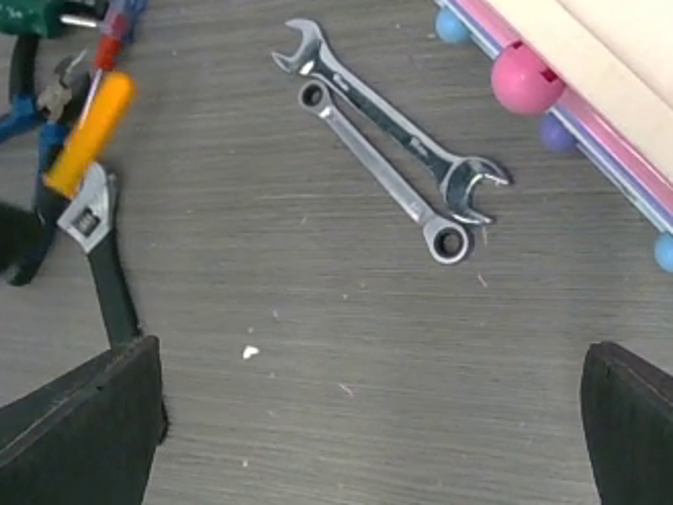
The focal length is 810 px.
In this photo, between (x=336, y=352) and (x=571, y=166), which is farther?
(x=336, y=352)

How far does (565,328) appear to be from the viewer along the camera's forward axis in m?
0.39

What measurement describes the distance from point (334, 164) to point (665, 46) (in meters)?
0.31

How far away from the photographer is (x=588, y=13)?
6.32 inches

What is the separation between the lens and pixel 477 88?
422 millimetres

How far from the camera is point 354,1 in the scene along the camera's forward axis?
0.46m

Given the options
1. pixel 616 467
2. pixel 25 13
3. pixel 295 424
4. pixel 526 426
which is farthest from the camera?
pixel 25 13

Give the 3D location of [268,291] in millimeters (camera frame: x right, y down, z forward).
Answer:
(-38, 23, 466)

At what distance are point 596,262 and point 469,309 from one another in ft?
0.22

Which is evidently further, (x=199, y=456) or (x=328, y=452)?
(x=199, y=456)

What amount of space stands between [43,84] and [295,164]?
0.701ft

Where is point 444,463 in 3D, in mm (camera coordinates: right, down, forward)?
(56, 108, 407)

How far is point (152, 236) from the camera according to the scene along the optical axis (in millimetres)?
508

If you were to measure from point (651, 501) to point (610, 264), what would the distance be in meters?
0.29

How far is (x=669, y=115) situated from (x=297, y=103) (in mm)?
338

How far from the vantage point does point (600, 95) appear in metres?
0.16

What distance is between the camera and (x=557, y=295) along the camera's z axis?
0.39 meters

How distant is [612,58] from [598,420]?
0.233ft

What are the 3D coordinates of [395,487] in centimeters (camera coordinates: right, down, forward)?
(3.2, 12.3, 41.8)

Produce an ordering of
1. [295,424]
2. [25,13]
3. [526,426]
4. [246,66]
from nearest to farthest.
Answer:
[526,426]
[295,424]
[246,66]
[25,13]

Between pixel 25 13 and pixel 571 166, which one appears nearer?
pixel 571 166

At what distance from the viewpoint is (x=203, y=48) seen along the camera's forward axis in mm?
506

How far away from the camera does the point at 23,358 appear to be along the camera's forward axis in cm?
54.6
